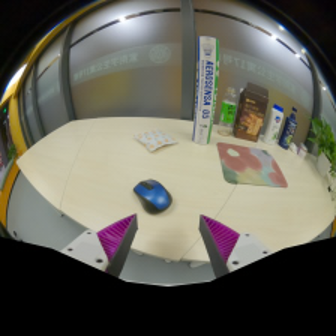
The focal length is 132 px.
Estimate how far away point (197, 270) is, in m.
0.67
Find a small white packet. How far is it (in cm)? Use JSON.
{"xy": [156, 141], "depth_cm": 41.9}
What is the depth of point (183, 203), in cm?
27.4
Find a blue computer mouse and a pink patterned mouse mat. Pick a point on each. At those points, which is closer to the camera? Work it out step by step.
Blue computer mouse: pixel (152, 194), depth ≈ 25.0 cm
Pink patterned mouse mat: pixel (251, 164), depth ≈ 36.8 cm
Comparison: 25.0 < 36.8
Closer: blue computer mouse
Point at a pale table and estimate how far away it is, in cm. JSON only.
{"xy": [90, 165], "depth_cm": 36.6}
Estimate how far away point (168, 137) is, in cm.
45.4
